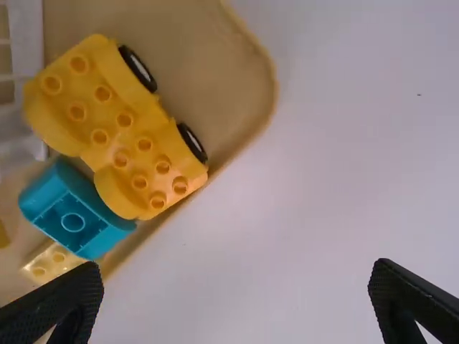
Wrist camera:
Question: How far above or below the gripper's pointing line is the yellow wheeled chassis at (115, 130) in the wrist camera image?
A) 1 inch up B) 1 inch down
Answer: A

Question: How far forward until the jaws are level with the yellow wheeled chassis at (115, 130)?
A) 2 inches B) 1 inch C) 3 inches
Answer: C

Question: left or right for the yellow wheeled chassis at (115, 130)
A) right B) left
Answer: B

